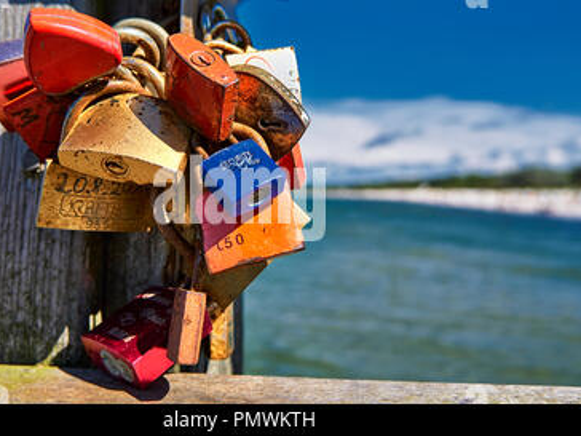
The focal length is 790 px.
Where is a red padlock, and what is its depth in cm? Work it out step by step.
Pixel: (136, 339)
Edges: (102, 369), (174, 294)
Size in the image = sqrt((174 - 102)**2 + (369 - 294)**2) = 104 px
Physical size ~ 4.4 cm
Depth = focal length * physical size / size in the image = 790 * 4.4 / 104 = 33.4 cm
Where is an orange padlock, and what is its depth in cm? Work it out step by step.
Pixel: (249, 233)
Edges: (203, 241), (305, 222)
Size in the image = sqrt((305 - 203)**2 + (241 - 222)**2) = 104 px
Physical size ~ 4.0 cm
Depth = focal length * physical size / size in the image = 790 * 4.0 / 104 = 30.4 cm
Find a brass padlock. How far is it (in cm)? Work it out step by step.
Pixel: (126, 141)
Edges: (61, 144), (189, 139)
Size in the image = sqrt((189 - 61)**2 + (144 - 139)**2) = 128 px
Physical size ~ 4.8 cm
Depth = focal length * physical size / size in the image = 790 * 4.8 / 128 = 29.6 cm
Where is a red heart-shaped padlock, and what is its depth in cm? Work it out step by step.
Pixel: (67, 50)
Edges: (24, 47), (122, 51)
Size in the image = sqrt((122 - 24)**2 + (51 - 47)**2) = 98 px
Physical size ~ 3.6 cm
Depth = focal length * physical size / size in the image = 790 * 3.6 / 98 = 29.0 cm
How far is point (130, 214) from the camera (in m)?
0.335
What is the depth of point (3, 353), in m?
0.376
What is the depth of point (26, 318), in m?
0.374
